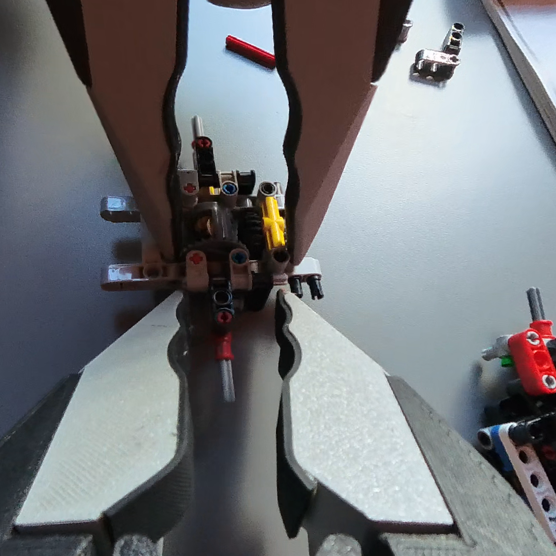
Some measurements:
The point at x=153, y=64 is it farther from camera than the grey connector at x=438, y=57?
No

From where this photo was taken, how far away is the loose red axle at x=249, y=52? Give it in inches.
9 inches from the camera.

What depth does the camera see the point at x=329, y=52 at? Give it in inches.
The camera is 5 inches from the point at x=329, y=52.

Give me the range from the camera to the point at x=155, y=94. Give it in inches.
Around 5 inches.

